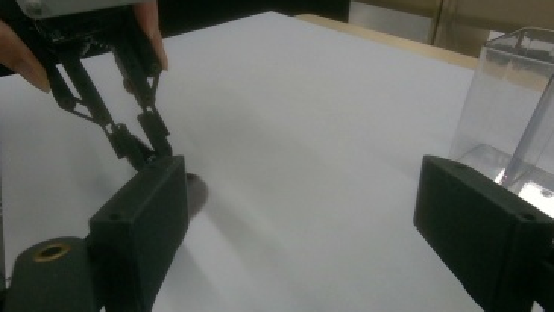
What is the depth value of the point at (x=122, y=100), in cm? Estimated at 39.6cm.
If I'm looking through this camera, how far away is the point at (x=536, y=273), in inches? About 2.6in.
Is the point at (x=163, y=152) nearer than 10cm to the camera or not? nope
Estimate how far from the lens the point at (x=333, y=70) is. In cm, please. Its depth is about 43.7cm.
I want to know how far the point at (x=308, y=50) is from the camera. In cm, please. The point at (x=308, y=50) sits about 49.7cm away.
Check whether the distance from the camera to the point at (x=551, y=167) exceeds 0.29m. nope
